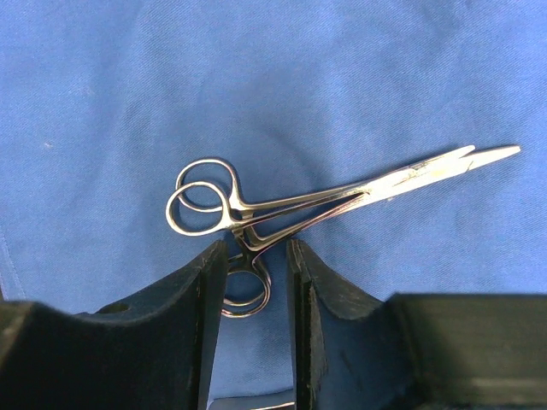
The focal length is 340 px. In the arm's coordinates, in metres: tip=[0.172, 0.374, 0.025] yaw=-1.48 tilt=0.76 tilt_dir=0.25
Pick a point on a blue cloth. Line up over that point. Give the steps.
Blue cloth: at (316, 94)
Going straight down, the gripper lands at: (255, 246)
Offset right in the picture ~ 0.026 m
Offset up in the picture ~ 0.064 m
Picture right, in the arm's axes = (cos(yaw), sin(yaw)) = (cos(-1.48), sin(-1.48)) = (0.091, -0.996)
Picture up, in the arm's axes = (-sin(yaw), cos(yaw)) = (0.996, 0.091)
Move = offset right * picture right + offset up * picture up = 0.026 * (0.091, -0.996) + 0.064 * (0.996, 0.091) = (0.066, -0.020) m
Target = tip + move = (0.172, 0.374) + (0.066, -0.020) = (0.238, 0.354) m
Length of the move = sqrt(0.066**2 + (-0.020)**2) = 0.069 m
Lined up to begin with (within 0.02 m)? 0.069 >= 0.02, so no
